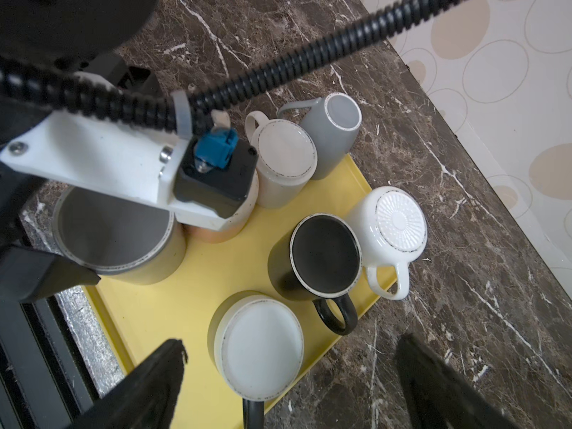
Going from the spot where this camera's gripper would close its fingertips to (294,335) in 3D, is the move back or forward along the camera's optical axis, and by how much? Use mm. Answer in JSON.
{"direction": "forward", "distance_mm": 104}

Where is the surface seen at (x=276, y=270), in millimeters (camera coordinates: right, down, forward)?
(-10, 59, 275)

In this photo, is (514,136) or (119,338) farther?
(514,136)

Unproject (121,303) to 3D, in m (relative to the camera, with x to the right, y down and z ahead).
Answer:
(-0.172, 0.087, 0.256)

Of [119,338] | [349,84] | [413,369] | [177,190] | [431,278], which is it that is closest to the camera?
[413,369]

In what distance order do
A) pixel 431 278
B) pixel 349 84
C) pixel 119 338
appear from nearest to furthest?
1. pixel 119 338
2. pixel 431 278
3. pixel 349 84

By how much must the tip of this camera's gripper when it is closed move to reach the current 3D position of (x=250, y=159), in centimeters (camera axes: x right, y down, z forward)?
(-1.8, -7.5, 2.5)

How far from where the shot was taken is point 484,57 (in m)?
0.46

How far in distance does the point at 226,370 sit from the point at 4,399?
20.4 cm

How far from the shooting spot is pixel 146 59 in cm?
34.9

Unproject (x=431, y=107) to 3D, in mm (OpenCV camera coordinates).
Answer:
(323, -222, 524)

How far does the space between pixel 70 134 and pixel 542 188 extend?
2.352ft

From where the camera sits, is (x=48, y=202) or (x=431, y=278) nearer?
(x=48, y=202)

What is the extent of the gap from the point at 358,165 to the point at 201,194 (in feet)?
1.16

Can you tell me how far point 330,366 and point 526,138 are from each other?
1.812ft

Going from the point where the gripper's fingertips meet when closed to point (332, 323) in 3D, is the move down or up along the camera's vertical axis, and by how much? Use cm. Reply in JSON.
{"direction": "down", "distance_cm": 6.7}

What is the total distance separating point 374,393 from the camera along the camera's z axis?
30.9 cm

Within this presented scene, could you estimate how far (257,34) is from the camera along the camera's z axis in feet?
1.41

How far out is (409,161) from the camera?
0.45m

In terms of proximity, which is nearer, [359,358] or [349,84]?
[359,358]

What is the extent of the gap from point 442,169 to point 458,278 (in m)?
0.20

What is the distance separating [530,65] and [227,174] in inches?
23.88

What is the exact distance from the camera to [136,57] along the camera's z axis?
1.132ft

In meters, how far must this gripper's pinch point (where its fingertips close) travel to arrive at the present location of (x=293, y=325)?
0.11

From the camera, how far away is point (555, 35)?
1.260 ft

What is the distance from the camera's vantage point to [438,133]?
1.659 ft

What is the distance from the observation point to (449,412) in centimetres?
6.5
